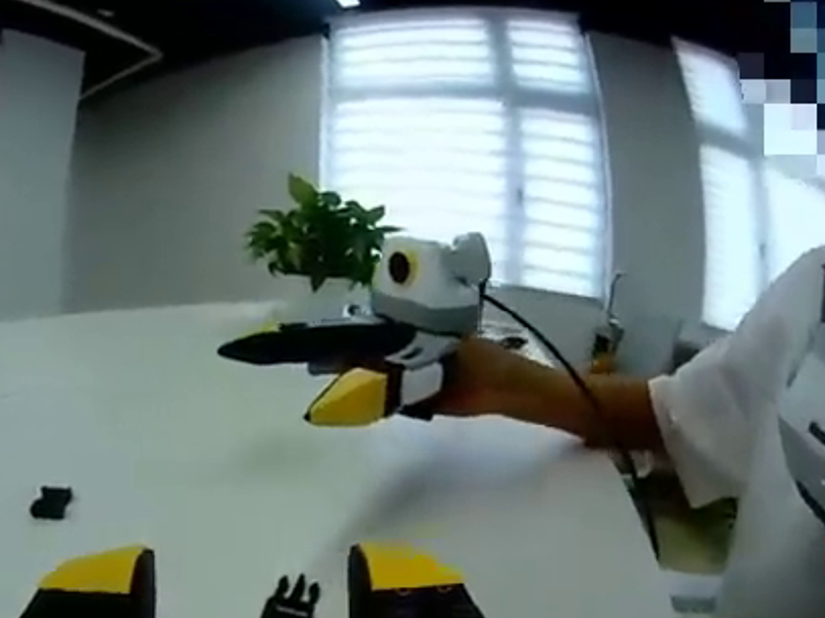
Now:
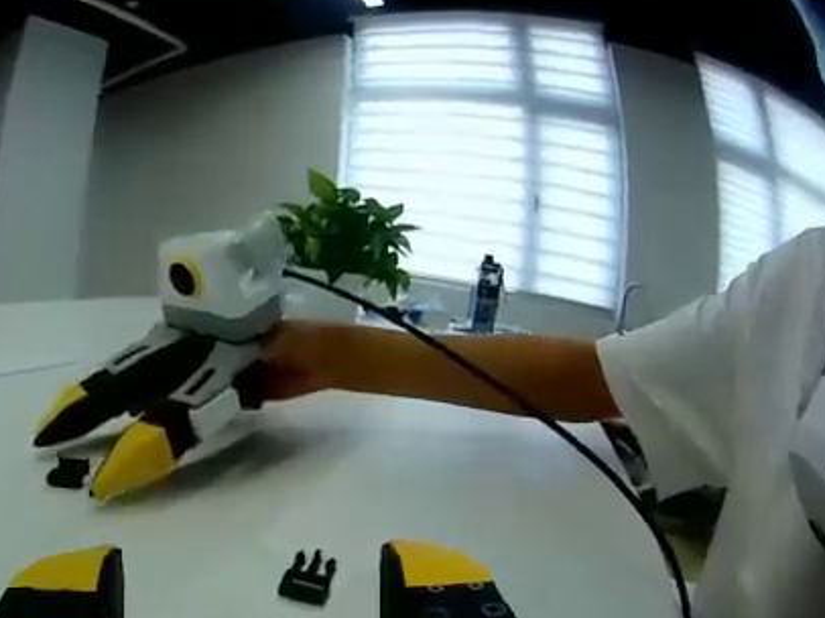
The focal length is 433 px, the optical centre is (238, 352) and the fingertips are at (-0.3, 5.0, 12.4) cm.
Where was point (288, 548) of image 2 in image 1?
[271, 574]
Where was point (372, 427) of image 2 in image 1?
[358, 440]
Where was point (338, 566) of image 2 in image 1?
[321, 591]
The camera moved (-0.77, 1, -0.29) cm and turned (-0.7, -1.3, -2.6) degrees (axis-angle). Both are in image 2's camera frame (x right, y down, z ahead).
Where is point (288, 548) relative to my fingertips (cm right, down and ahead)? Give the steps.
Same point in image 1: (271, 574)
Lens distortion: too large to triangulate
Depth ≈ 18.9 cm
Right of the camera ≈ 2.4 cm
Down from the camera ≈ 9.2 cm
Offset = (right, down, depth) − fingertips = (2.4, 9.2, 18.9) − (-0.3, 5.0, 12.4) = (2.7, 4.2, 6.5) cm
If I closed now, would that point be between the fingertips? no
